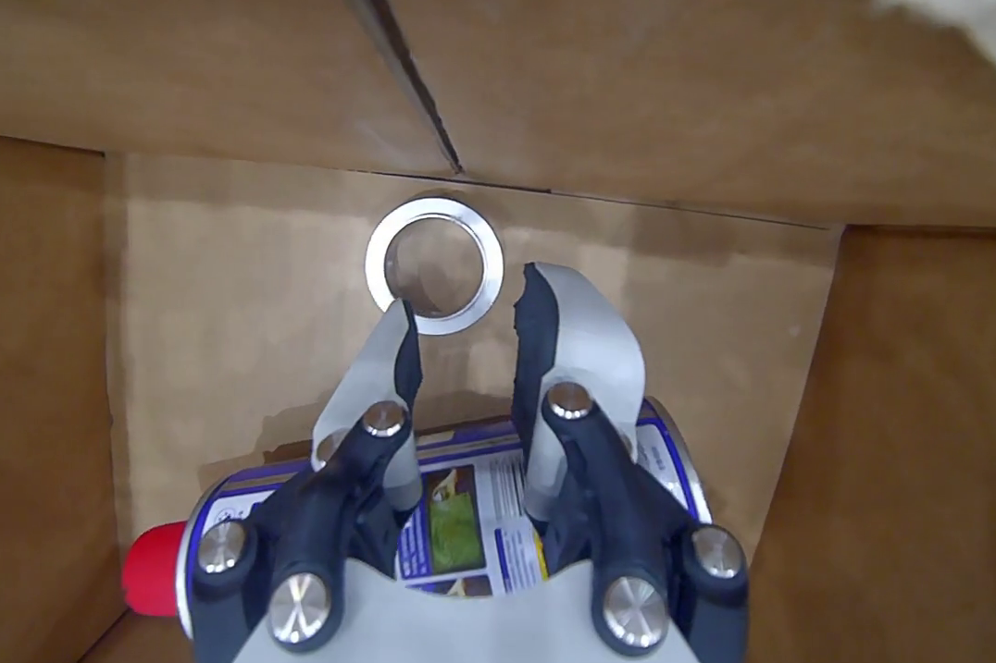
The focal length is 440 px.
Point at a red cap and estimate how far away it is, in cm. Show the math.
Pixel: (149, 570)
Edge pixels: (147, 615), (156, 526)
Span in the image = √((156 − 147)² + (615 − 526)²) = 89 px
Real span ≈ 3.1 cm
Distance = focal length × real span / span in the image = 440 × 3.1 / 89 = 15.3 cm
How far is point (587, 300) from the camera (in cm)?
10.0
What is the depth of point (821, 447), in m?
0.165
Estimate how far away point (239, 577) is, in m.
0.065
